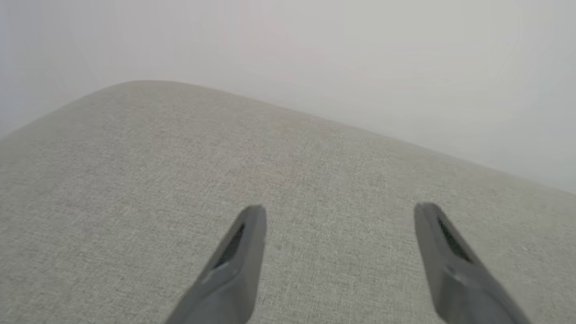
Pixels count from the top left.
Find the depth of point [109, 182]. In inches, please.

~11.6 in.

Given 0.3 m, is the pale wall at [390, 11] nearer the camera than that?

No.

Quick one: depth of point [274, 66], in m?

~0.598 m.

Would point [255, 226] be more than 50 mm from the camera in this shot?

Yes.

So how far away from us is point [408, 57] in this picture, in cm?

~53.9 cm.

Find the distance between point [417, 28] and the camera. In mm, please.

~516 mm.

